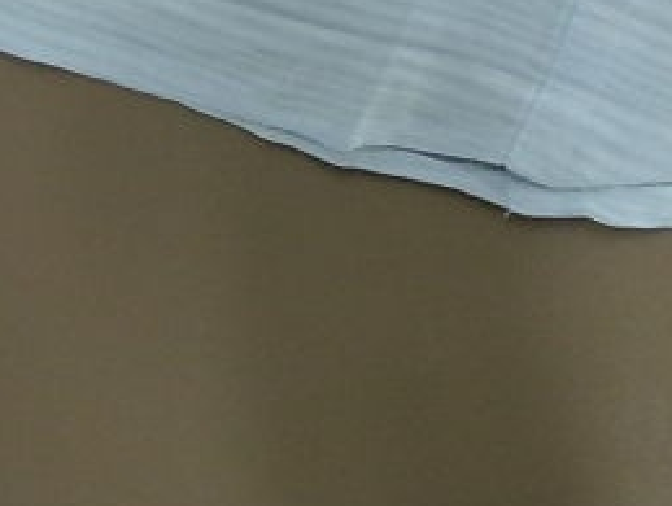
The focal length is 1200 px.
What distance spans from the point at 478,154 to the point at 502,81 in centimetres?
2.0

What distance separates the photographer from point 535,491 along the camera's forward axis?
1.072 feet

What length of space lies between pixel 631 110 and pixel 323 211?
3.42 inches

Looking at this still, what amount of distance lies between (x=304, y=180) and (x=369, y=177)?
0.057ft

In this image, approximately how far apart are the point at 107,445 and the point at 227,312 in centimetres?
5.1

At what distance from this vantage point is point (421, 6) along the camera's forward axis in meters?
0.30

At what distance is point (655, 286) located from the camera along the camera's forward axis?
1.014 ft

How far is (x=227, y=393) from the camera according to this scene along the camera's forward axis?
13.45 inches

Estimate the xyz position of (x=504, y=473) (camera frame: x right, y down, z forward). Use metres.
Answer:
(0.045, 0.059, 0.328)

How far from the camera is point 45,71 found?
335 millimetres

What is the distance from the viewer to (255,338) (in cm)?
33.7

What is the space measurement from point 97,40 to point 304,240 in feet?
0.25

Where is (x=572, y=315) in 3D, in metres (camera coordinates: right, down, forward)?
(0.062, 0.017, 0.316)

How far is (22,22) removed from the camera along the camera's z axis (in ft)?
1.08

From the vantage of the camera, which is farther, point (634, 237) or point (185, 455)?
point (185, 455)

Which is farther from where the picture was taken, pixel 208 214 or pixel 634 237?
pixel 208 214

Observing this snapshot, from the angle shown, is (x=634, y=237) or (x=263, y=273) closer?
(x=634, y=237)

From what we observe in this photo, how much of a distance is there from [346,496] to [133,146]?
0.363ft

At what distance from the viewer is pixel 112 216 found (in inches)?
13.34

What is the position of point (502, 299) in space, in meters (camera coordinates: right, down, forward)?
(0.044, 0.013, 0.320)

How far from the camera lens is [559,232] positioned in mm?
313
